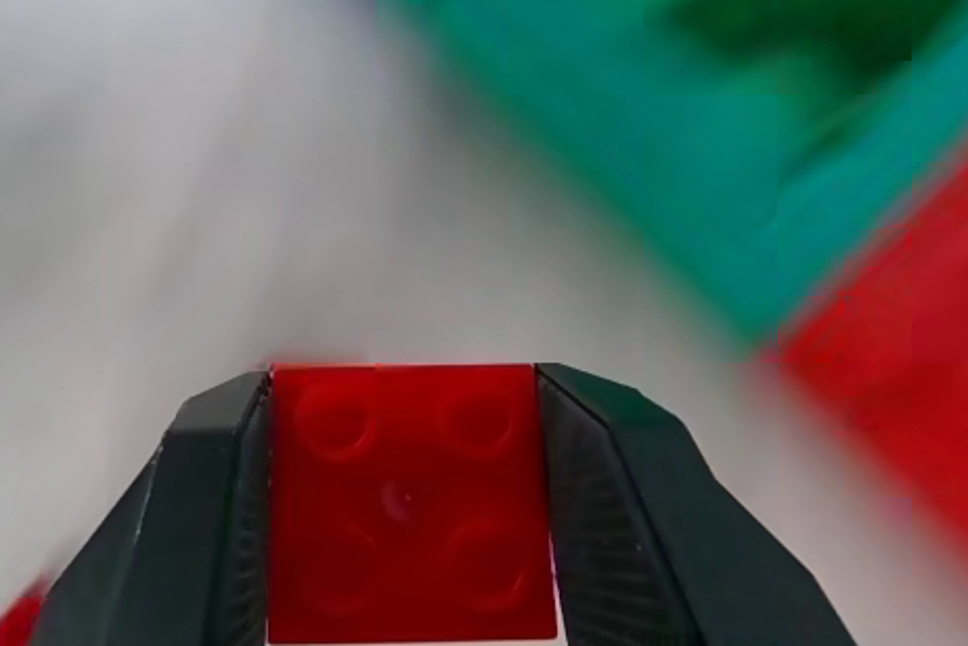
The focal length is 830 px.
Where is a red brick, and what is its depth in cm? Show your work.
Location: (413, 502)
Edges: (407, 365), (412, 642)
Size in the image = sqrt((412 - 407)**2 + (642 - 365)**2) = 277 px
Physical size ~ 3.0 cm
Depth = focal length * physical size / size in the image = 830 * 3.0 / 277 = 9.0 cm
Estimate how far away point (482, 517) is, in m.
0.089
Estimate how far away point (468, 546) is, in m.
0.088
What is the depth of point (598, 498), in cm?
7.3
